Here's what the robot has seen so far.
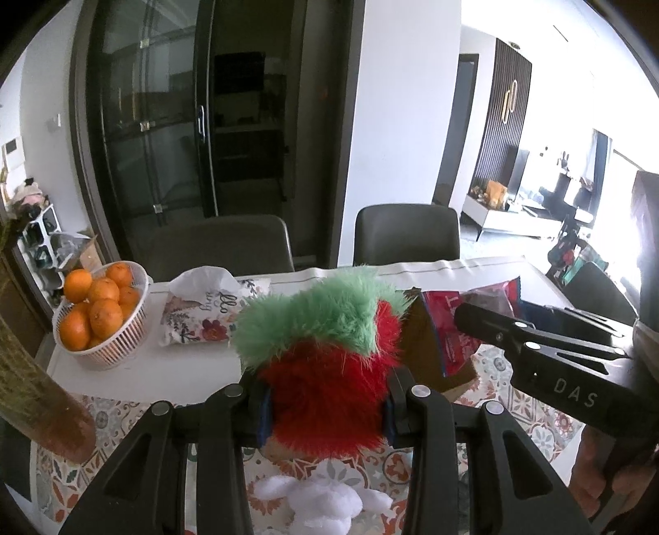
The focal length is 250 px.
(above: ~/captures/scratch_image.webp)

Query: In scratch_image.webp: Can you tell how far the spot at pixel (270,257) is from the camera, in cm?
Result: 55.1
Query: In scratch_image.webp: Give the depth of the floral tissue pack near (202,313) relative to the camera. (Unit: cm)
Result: 38.0
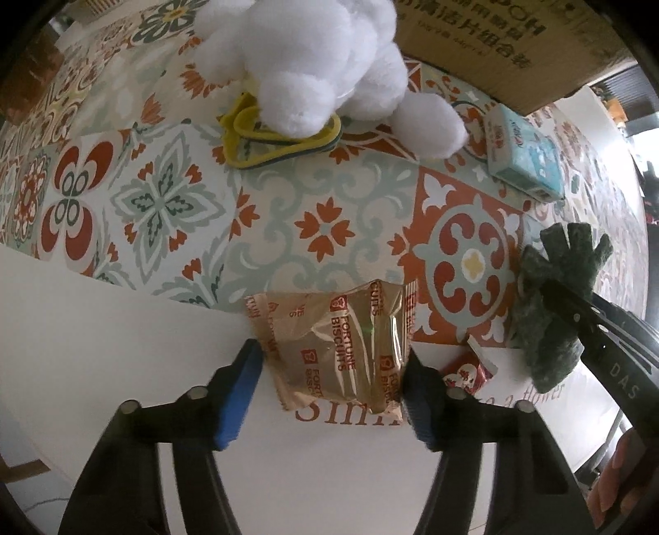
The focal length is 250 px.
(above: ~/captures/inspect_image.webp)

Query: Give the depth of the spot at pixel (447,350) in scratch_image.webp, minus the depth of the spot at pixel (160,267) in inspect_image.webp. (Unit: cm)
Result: 2.7
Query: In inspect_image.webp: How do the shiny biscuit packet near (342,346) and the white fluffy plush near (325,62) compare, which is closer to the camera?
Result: white fluffy plush
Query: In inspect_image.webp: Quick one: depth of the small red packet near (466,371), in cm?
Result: 12.0
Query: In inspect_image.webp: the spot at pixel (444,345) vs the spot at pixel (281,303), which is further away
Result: spot at pixel (444,345)
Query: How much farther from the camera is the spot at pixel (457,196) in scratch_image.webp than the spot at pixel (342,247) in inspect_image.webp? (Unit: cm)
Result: 244.9
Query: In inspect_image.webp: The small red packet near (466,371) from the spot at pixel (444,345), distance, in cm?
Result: 2.1
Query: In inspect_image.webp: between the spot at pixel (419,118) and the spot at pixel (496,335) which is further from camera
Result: spot at pixel (496,335)
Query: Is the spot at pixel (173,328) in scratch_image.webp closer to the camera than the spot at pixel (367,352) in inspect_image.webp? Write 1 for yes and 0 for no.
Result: 0
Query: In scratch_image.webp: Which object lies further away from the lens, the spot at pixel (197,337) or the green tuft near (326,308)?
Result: spot at pixel (197,337)
